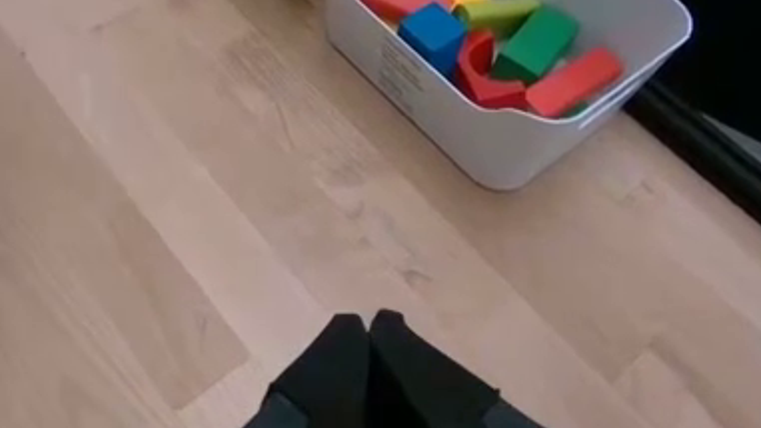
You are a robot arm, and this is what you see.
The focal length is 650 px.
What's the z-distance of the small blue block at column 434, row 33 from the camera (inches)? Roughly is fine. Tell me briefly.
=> The camera is 15 inches from the small blue block at column 434, row 33.
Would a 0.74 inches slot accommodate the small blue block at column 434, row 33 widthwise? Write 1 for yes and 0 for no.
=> 0
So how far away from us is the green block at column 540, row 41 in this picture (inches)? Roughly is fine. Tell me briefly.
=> Its depth is about 16 inches.
